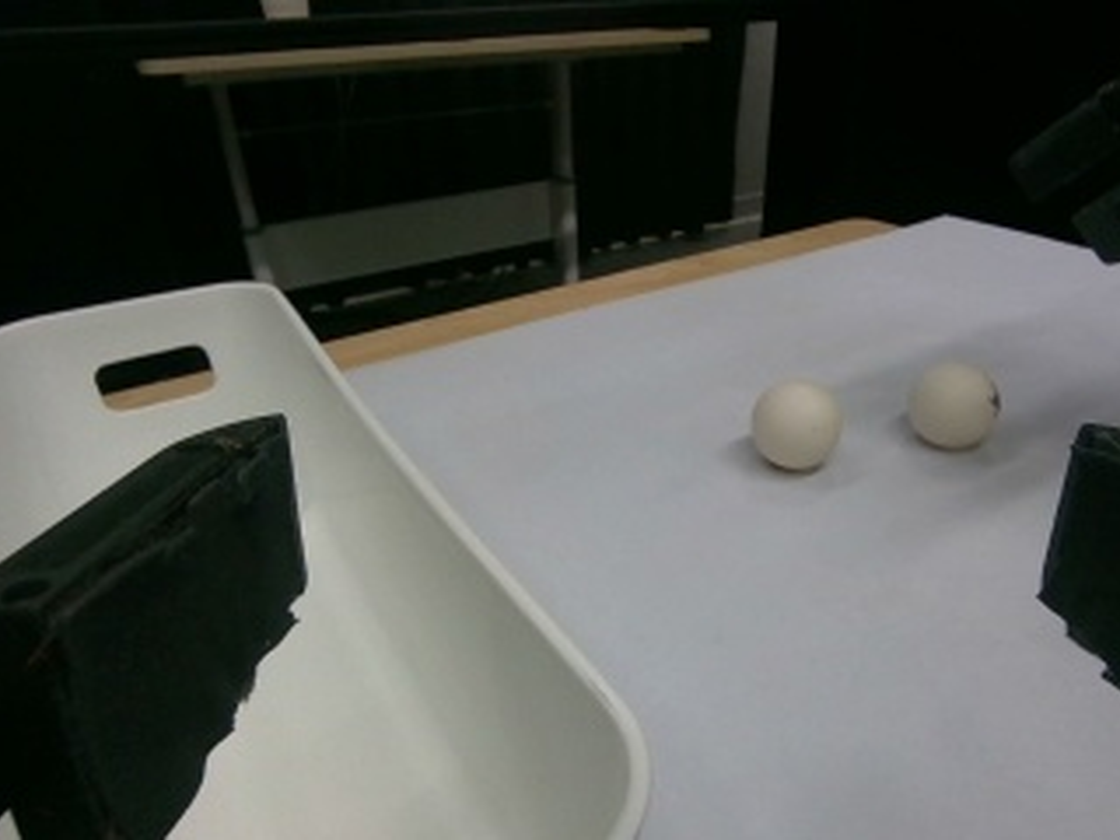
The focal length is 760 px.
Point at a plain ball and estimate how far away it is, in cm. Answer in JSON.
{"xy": [796, 411], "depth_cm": 32.7}
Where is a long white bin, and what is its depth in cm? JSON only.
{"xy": [435, 726], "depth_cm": 22.4}
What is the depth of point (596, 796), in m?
0.13
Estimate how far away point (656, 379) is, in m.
0.43
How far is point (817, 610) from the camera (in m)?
0.27
